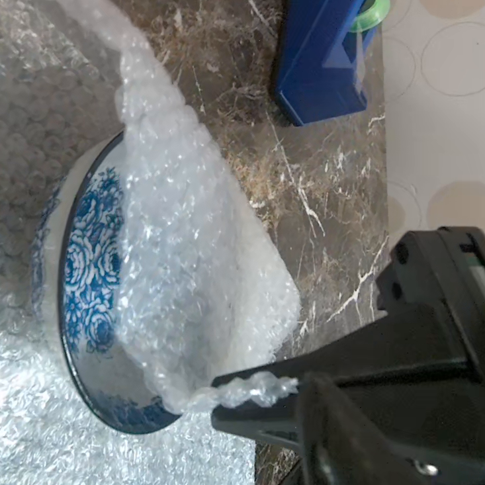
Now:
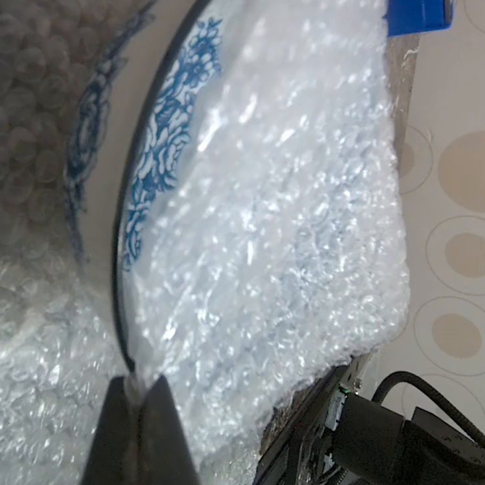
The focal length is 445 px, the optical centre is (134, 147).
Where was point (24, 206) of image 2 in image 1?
[36, 275]
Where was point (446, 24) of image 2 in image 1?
[363, 107]
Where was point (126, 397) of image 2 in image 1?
on the gripper
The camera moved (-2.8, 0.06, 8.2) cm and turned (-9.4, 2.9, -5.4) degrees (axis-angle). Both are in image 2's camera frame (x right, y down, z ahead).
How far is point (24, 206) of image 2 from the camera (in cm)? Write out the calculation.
Match in image 1: (36, 275)
Lens distortion: small, but non-square pixels can throw off triangulation
Estimated depth ≈ 12.4 cm
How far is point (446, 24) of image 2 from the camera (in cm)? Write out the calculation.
Match in image 1: (363, 107)
Lens distortion: small, but non-square pixels can throw off triangulation
Estimated depth ≈ 29.7 cm
